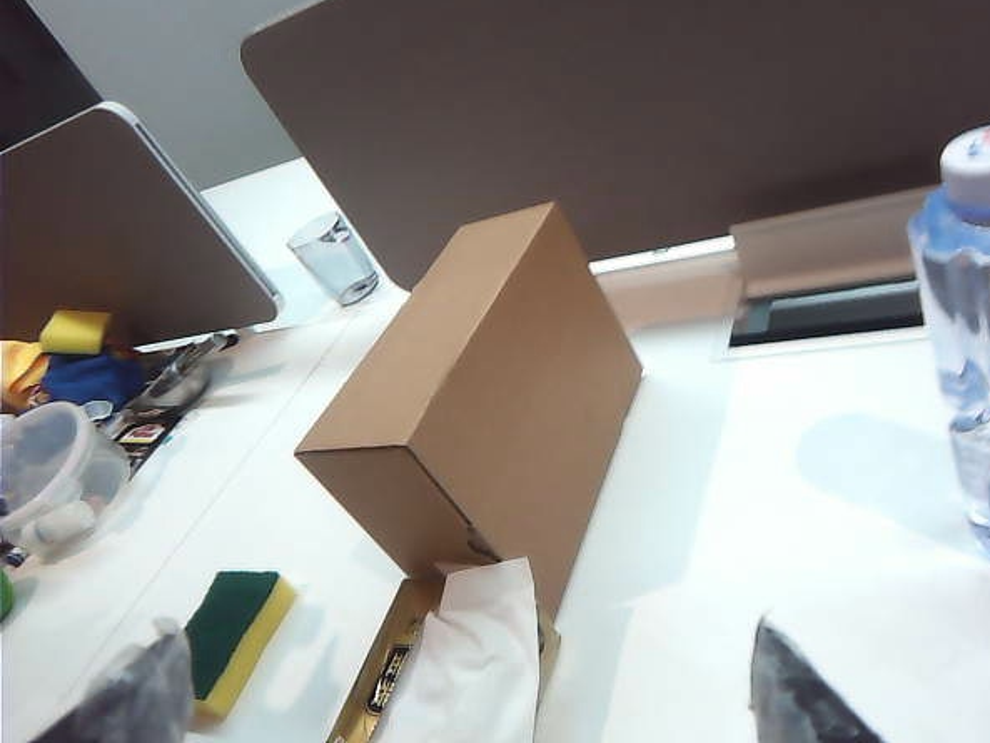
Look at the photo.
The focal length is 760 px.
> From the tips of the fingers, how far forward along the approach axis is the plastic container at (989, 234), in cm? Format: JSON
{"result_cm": 20}
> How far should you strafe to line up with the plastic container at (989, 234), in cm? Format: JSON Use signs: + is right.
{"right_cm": 17}
